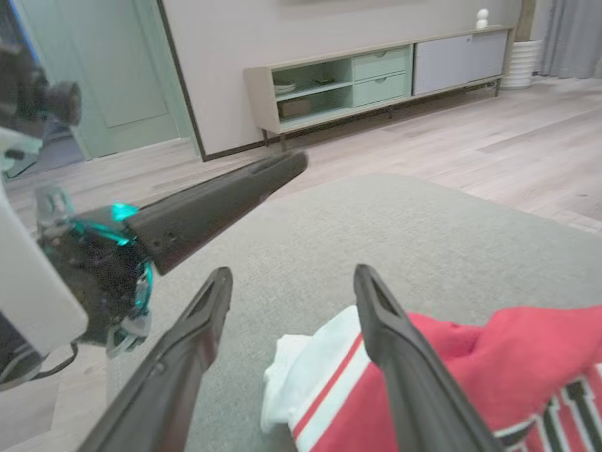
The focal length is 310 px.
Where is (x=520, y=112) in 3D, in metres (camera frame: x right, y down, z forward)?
(1.425, -0.733, 2.091)

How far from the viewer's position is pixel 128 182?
6.551 ft

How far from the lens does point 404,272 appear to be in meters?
0.288

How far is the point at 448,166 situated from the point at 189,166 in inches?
62.04

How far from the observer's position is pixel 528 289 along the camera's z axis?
0.250 meters

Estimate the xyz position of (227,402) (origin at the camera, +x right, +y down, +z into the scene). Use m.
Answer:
(-0.052, 0.124, 0.207)

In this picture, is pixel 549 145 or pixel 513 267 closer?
pixel 513 267

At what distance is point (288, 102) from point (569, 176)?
1.512m

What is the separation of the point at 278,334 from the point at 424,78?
2353 mm

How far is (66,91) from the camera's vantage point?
0.116 metres

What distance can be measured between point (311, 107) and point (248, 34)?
580 mm

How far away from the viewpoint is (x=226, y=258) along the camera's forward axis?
0.368 m

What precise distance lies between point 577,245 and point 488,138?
1681 mm

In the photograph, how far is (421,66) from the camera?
2128mm

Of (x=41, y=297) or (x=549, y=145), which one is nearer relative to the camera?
(x=41, y=297)

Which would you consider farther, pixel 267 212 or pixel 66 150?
pixel 66 150

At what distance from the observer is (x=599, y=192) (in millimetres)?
1102

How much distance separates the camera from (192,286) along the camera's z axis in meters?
0.331

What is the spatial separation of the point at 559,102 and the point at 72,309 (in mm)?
2952

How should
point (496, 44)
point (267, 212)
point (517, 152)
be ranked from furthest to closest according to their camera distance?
point (496, 44)
point (517, 152)
point (267, 212)

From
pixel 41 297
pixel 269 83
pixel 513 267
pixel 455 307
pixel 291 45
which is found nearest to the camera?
pixel 41 297

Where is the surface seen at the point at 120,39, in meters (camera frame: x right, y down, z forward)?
(-1.371, -1.419, 2.365)

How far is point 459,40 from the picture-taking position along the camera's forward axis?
2180 mm
